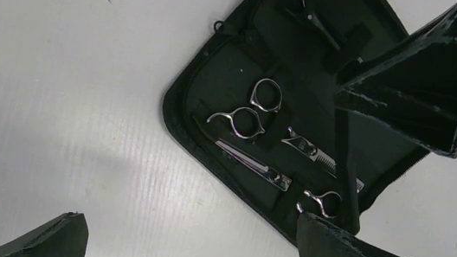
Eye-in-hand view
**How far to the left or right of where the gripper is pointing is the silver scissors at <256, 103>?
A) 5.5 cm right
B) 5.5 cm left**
A

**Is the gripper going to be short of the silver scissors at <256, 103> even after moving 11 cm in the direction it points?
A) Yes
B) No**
A

